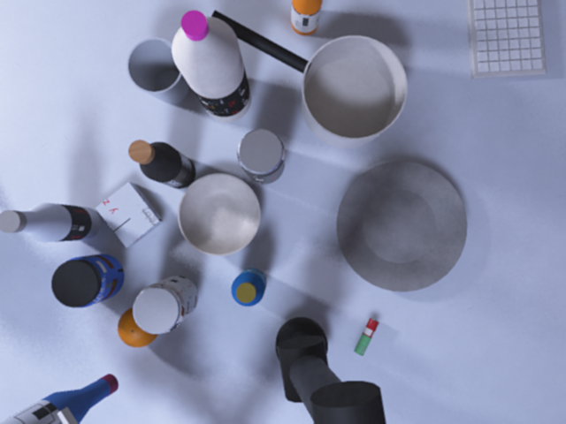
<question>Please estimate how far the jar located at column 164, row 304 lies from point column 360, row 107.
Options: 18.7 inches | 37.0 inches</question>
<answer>18.7 inches</answer>
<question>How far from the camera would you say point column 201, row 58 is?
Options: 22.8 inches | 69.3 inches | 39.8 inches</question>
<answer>22.8 inches</answer>
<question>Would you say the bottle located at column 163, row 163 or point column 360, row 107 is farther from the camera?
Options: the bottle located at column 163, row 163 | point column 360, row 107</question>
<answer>point column 360, row 107</answer>
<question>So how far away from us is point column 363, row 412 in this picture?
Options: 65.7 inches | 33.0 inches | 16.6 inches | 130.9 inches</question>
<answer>16.6 inches</answer>
